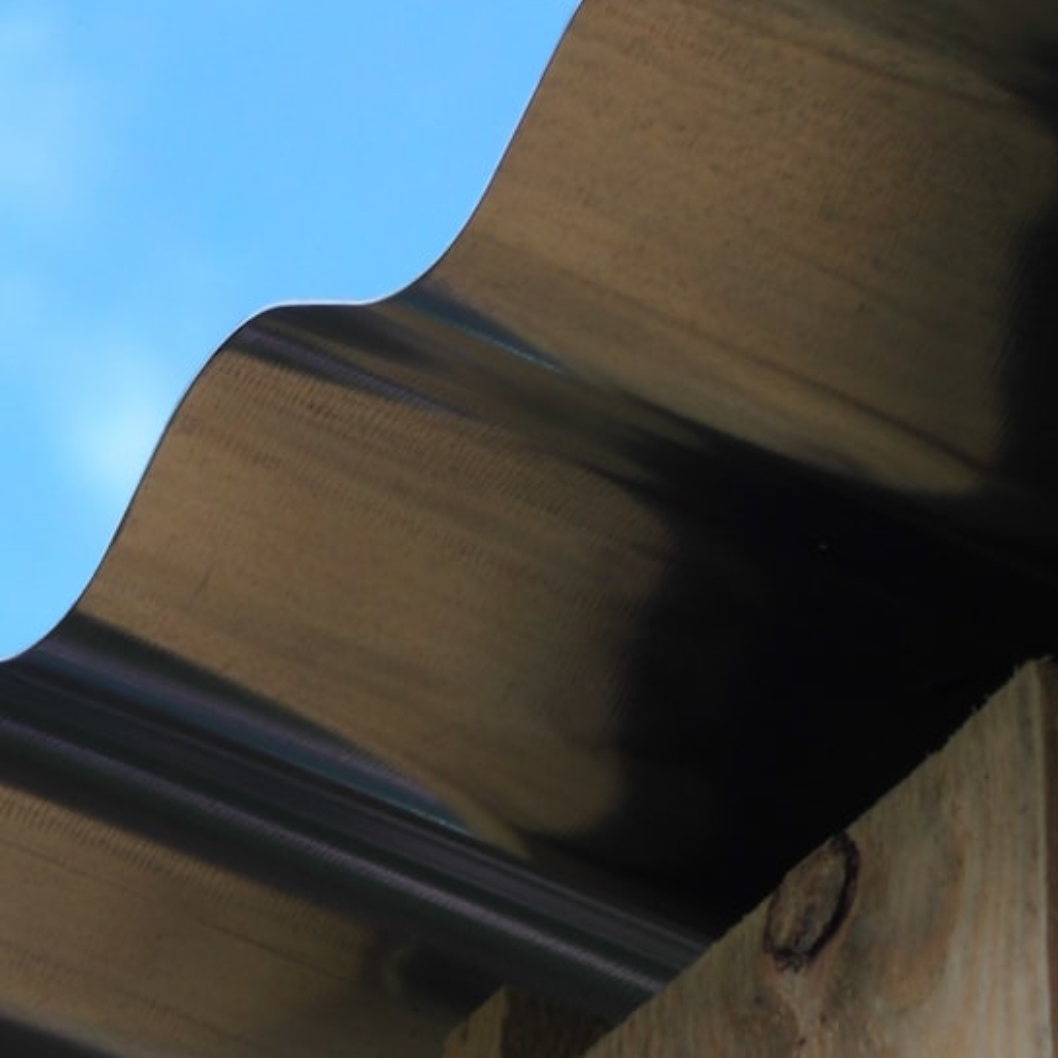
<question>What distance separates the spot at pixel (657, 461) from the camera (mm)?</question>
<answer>~811 mm</answer>
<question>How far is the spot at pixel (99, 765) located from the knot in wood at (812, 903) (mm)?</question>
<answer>~147 mm</answer>
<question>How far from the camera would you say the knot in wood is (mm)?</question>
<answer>~828 mm</answer>
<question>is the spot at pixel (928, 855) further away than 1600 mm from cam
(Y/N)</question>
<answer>N</answer>
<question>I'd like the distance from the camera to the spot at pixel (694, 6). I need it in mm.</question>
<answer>~730 mm</answer>
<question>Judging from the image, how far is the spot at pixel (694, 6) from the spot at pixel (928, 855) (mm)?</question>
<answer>~161 mm</answer>
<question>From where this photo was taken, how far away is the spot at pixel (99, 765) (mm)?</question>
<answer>~903 mm</answer>
